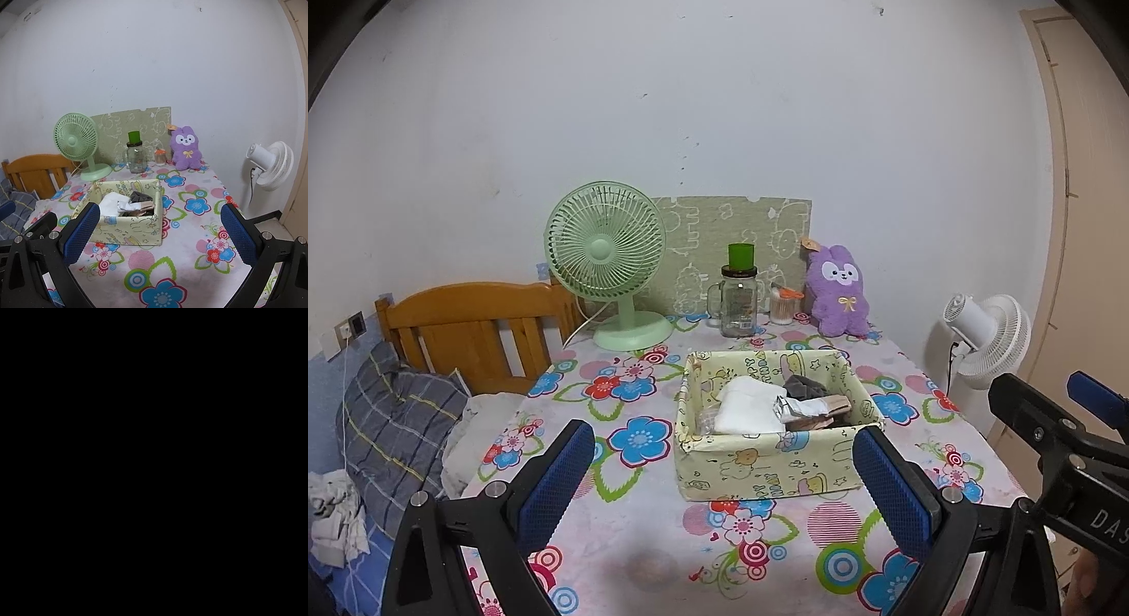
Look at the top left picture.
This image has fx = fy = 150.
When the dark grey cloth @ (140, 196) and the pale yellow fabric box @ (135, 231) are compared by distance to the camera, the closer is the pale yellow fabric box.
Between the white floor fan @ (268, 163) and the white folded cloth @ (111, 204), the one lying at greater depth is the white floor fan.
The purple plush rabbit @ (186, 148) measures 13 cm across.
